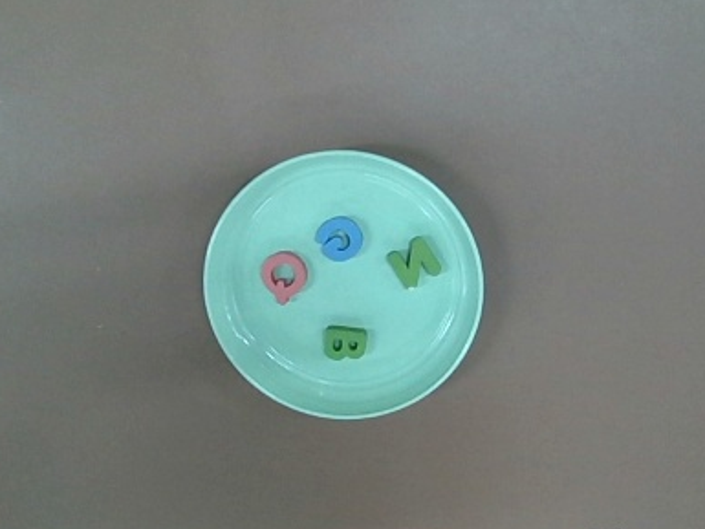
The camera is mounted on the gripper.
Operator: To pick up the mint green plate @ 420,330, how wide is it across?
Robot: About 19.7 centimeters across.
